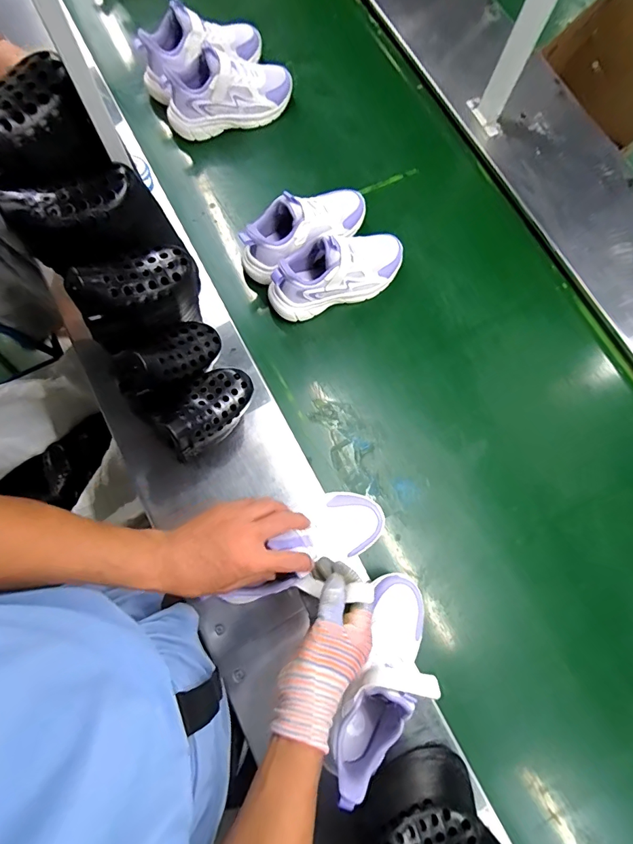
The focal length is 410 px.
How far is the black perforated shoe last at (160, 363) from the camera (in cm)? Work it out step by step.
Edge pixels: (118, 385), (219, 336)
True size across the view ≈ 13.6 cm
Size in the image = √((219 − 118)² + (385 − 336)²) = 112 px
Depth = focal length × true size ÷ size in the image = 410 × 13.6 ÷ 112 = 49.8 cm
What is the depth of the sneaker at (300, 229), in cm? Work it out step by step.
Edge pixels: (241, 263), (361, 193)
True size across the view ≈ 22.7 cm
Size in the image = √((361 − 241)² + (263 − 193)²) = 139 px
Depth = focal length × true size ÷ size in the image = 410 × 22.7 ÷ 139 = 67.0 cm
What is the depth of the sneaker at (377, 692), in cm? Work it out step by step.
Edge pixels: (412, 579), (345, 811)
True size across the view ≈ 27.8 cm
Size in the image = √((412 − 345)² + (811 − 579)²) = 241 px
Depth = focal length × true size ÷ size in the image = 410 × 27.8 ÷ 241 = 47.3 cm
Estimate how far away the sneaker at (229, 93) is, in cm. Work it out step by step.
Edge pixels: (171, 93), (291, 93)
True size across the view ≈ 22.1 cm
Size in the image = 291 − 171 = 120 px
Depth = focal length × true size ÷ size in the image = 410 × 22.1 ÷ 120 = 75.5 cm
